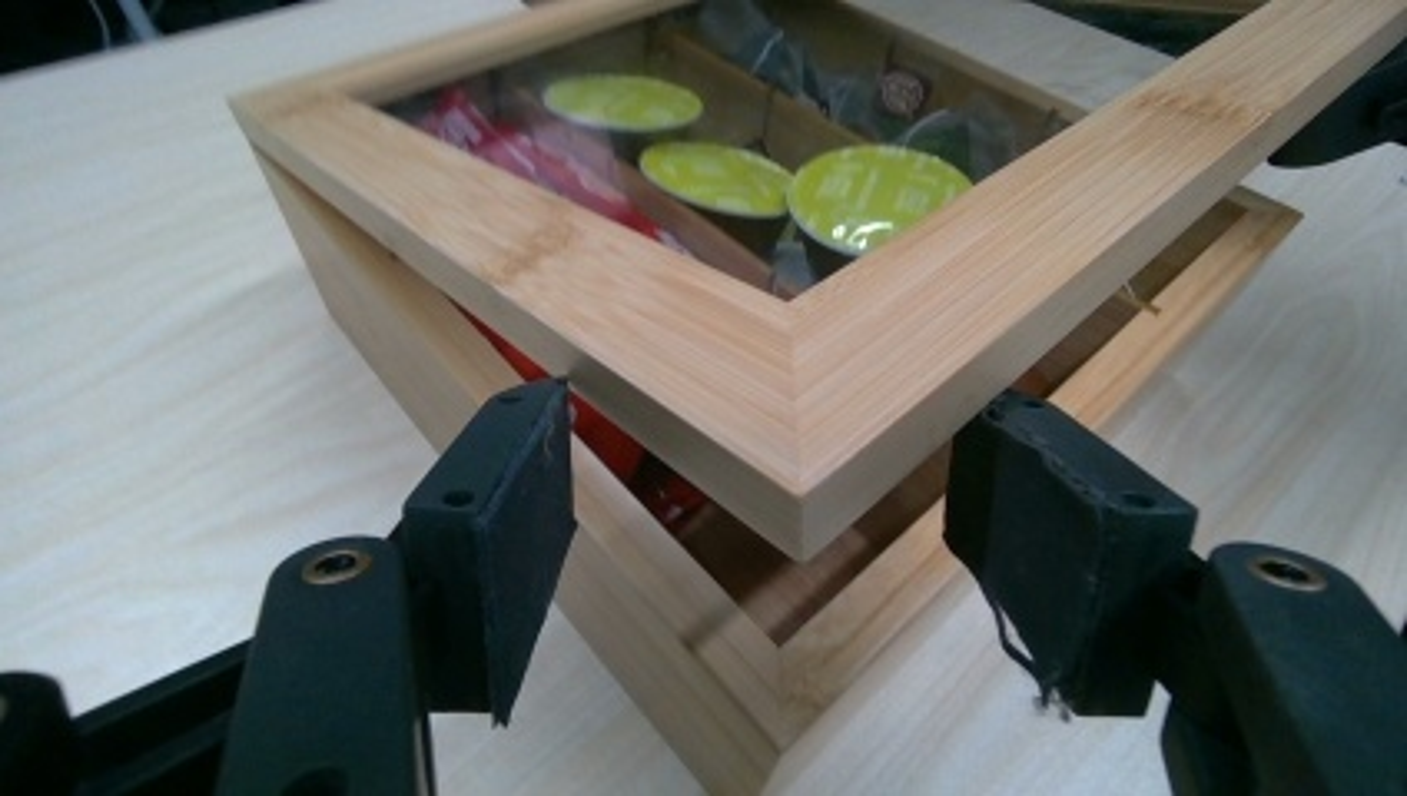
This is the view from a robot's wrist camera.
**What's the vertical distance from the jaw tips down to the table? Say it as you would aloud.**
Eleven centimetres.

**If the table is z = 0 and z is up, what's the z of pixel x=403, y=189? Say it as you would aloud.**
Ten centimetres.

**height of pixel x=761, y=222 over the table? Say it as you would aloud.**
Seven centimetres.

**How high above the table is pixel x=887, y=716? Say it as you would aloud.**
Zero centimetres.

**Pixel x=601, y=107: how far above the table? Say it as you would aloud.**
Eight centimetres.

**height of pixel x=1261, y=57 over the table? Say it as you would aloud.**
Twelve centimetres.

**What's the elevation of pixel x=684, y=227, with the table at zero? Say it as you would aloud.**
Seven centimetres.

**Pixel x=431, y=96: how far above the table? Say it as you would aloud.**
Eight centimetres.

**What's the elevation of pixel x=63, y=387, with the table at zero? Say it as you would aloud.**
Zero centimetres.

